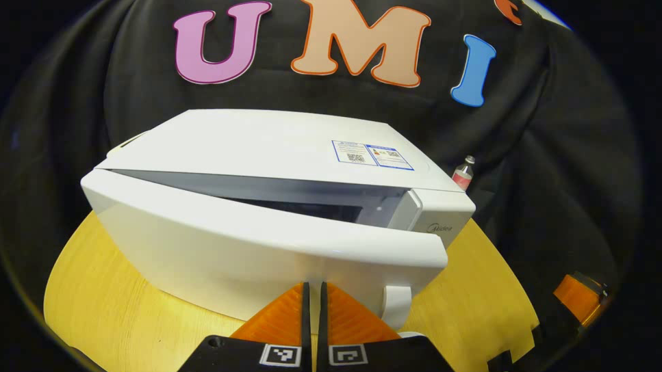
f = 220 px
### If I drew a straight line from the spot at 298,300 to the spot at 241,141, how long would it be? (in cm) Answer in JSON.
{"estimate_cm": 18.8}

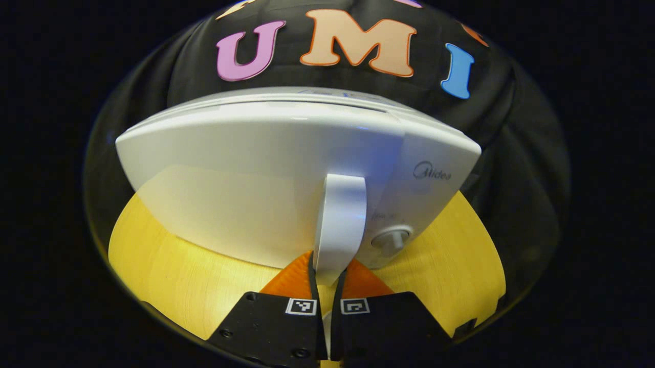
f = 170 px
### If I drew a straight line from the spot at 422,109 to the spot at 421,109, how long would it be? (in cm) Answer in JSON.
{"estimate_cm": 0.2}

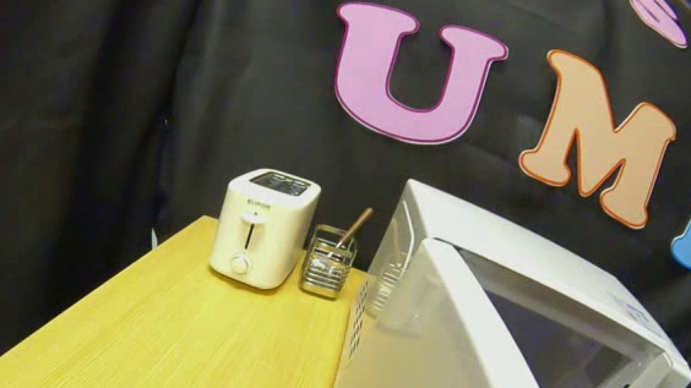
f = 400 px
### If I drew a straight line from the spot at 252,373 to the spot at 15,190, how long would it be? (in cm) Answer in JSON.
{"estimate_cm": 41.4}

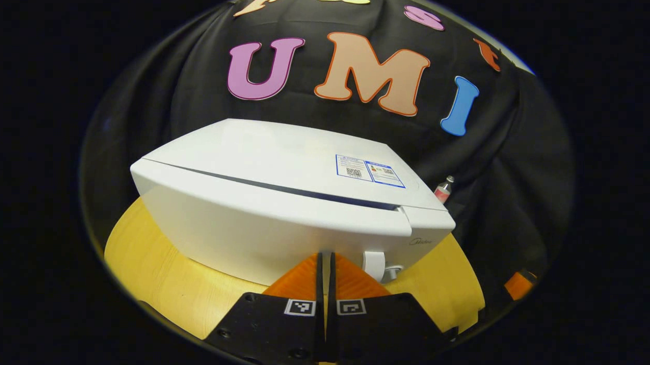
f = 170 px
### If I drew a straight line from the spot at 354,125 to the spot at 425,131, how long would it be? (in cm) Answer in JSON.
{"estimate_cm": 27.0}

